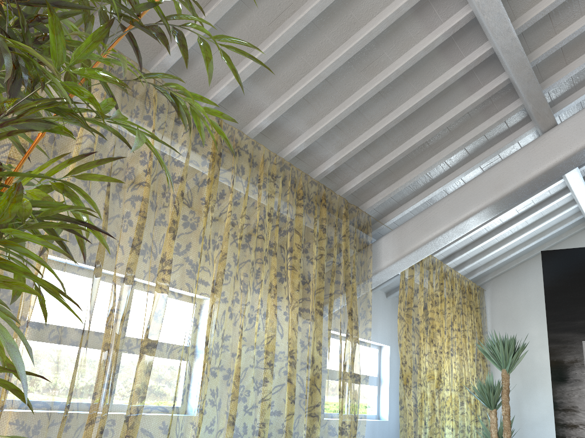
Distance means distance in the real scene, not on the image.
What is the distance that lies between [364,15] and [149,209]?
17.0 ft

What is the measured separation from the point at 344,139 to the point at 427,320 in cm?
887

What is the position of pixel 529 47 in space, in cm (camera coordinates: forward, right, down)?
(384, 180, -130)

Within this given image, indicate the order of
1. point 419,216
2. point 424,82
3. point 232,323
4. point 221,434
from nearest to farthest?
point 424,82 < point 419,216 < point 221,434 < point 232,323

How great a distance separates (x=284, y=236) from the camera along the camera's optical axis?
895 cm

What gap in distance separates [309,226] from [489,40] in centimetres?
577

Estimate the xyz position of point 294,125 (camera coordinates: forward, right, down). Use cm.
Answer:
(378, 1, -70)

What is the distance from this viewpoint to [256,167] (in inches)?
345

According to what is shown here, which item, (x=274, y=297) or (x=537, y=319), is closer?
(x=537, y=319)

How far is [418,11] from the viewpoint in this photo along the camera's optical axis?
3.27m

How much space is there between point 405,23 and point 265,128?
1171 millimetres

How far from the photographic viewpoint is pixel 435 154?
4.60 m

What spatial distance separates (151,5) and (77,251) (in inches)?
275

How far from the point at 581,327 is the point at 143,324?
575cm

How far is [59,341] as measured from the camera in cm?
595

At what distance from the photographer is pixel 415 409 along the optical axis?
416 inches

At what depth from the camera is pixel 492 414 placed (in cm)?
420

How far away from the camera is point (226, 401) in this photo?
7193mm

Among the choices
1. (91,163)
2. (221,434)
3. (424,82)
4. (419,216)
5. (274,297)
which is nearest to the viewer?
(91,163)

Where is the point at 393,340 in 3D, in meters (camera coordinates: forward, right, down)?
(6.83, 1.37, 1.65)

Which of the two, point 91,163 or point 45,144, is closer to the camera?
point 91,163

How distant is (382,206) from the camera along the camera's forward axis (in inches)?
199

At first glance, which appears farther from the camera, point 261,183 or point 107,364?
point 261,183
